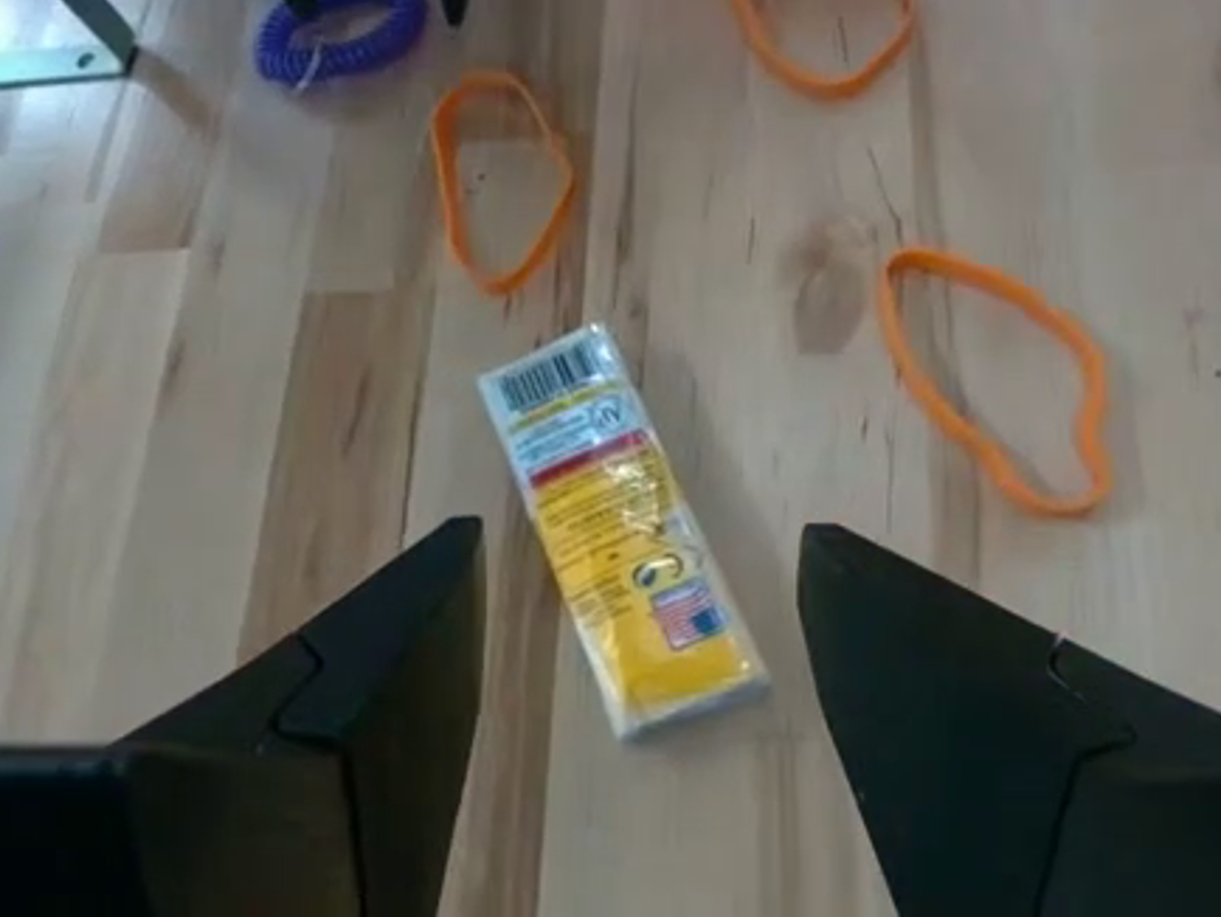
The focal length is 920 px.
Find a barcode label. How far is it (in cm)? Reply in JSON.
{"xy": [566, 369], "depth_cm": 23.2}
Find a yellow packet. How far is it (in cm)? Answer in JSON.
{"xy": [668, 639], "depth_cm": 20.4}
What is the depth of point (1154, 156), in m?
0.23
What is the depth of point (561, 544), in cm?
21.7
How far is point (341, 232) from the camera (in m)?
0.28
